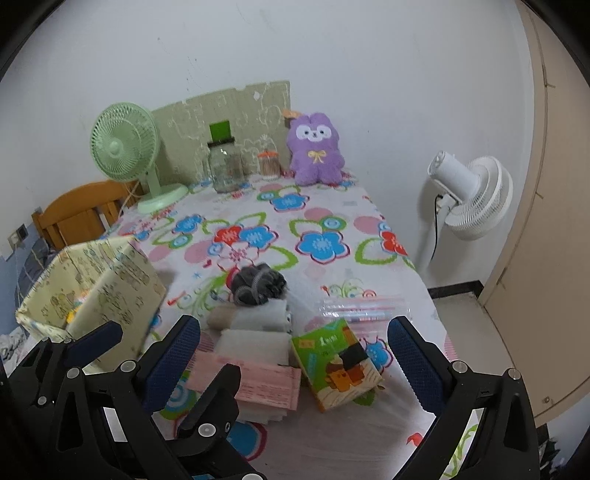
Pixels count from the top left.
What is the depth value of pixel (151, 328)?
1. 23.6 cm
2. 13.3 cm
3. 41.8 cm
1
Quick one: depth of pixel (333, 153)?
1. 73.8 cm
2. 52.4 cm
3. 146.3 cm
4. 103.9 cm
2
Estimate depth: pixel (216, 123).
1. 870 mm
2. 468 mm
2
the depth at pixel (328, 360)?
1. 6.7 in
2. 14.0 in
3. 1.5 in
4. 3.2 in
1
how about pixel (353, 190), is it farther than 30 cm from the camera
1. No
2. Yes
2
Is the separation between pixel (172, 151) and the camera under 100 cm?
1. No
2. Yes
2
